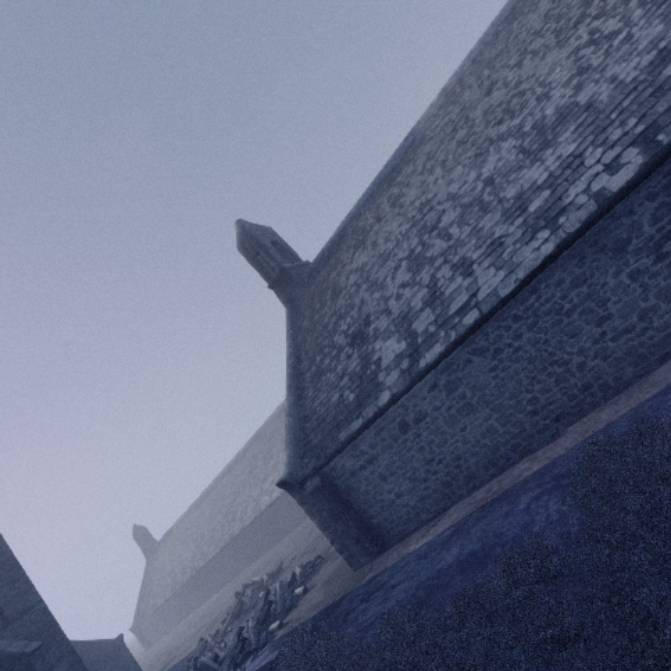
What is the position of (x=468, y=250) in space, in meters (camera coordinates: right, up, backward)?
(3.18, 2.03, -10.53)

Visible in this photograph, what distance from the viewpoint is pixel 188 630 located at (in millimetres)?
36387

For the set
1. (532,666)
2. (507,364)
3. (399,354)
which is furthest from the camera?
(399,354)

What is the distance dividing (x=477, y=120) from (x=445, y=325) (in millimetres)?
6307

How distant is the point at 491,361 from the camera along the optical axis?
9756 mm

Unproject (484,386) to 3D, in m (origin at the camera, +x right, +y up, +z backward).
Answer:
(3.32, -1.13, -9.98)

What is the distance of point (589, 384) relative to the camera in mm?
8924

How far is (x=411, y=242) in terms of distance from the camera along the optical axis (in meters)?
12.8

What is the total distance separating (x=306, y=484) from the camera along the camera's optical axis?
42.9 feet

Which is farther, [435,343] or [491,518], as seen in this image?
[435,343]

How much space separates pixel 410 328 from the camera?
1137 centimetres

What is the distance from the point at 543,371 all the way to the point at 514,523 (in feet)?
10.5

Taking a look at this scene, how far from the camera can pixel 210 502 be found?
50.1 meters

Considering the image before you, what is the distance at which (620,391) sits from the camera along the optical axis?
8695mm

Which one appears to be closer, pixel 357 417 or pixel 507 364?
pixel 507 364

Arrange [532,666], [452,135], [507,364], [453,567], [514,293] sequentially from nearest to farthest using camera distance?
[532,666] < [453,567] < [514,293] < [507,364] < [452,135]

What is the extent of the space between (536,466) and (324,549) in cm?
1310

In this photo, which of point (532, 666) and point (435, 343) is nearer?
point (532, 666)

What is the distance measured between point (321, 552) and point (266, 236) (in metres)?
13.8

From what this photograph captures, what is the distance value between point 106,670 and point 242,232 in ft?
87.0

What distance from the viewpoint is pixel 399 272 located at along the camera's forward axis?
1274 centimetres

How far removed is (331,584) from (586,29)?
16.0 m

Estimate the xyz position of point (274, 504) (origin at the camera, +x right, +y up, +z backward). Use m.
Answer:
(-5.14, -14.20, -37.84)
